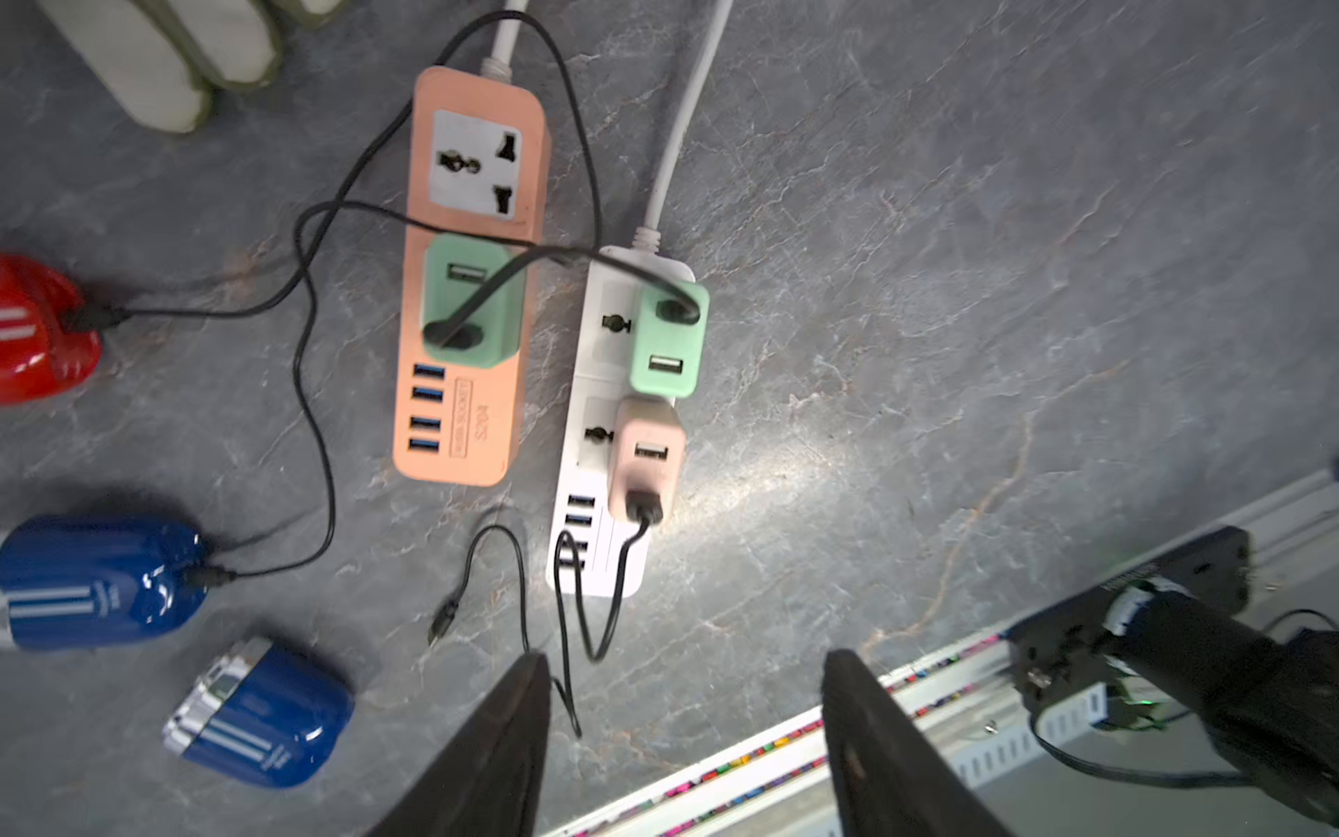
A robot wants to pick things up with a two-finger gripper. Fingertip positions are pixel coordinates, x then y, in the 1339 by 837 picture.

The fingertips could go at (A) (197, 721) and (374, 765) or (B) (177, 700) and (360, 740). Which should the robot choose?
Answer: B

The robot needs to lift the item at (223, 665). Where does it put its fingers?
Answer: [[190, 670], [347, 751]]

